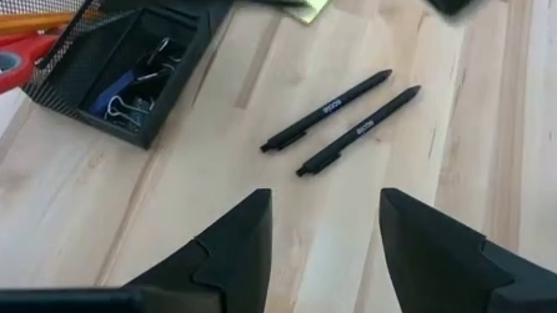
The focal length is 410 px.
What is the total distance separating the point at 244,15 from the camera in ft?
1.26

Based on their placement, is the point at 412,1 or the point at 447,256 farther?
the point at 412,1

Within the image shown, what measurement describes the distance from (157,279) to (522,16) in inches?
19.00

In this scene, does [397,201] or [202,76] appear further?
[202,76]

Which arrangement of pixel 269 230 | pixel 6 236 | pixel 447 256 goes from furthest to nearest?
pixel 6 236, pixel 269 230, pixel 447 256

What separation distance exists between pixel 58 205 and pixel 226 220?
0.28 m

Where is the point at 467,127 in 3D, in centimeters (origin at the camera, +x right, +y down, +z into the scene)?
(17.5, -2.7, 36.8)

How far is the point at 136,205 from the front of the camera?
0.32 metres

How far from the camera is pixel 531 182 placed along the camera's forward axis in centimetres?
35.6

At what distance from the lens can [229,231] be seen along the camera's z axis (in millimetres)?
80

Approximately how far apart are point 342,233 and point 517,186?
0.17 metres

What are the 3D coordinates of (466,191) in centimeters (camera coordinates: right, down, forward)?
(16.3, 3.0, 34.8)

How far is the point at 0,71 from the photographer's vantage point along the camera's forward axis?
0.22m

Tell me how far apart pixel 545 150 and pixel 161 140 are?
0.35 m

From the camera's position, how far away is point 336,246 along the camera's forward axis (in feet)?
1.06

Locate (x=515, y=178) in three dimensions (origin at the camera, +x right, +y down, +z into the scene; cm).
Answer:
(21.2, 2.0, 35.6)

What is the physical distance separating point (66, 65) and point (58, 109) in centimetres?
4.7

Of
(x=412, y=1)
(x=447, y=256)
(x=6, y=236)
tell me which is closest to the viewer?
(x=447, y=256)

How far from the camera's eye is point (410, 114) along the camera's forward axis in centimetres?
36.7

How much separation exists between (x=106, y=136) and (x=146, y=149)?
0.118 ft

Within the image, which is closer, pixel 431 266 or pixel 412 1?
pixel 431 266

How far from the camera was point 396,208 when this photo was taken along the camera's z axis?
0.09 meters

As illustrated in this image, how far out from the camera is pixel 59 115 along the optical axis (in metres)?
0.34
